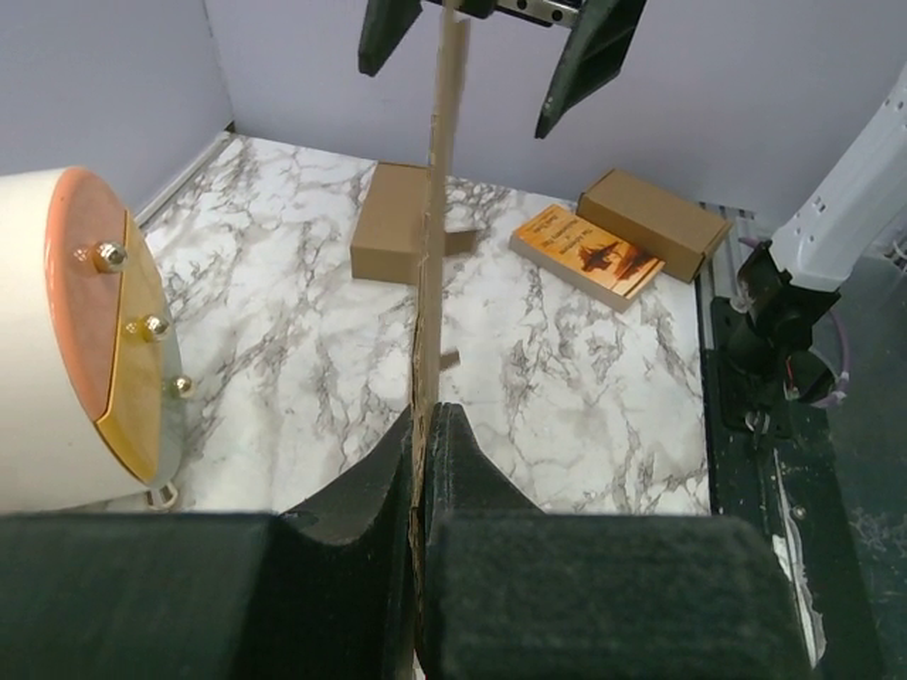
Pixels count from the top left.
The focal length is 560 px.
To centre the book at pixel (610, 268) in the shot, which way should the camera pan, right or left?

right

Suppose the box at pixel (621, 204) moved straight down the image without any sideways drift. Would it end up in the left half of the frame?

no

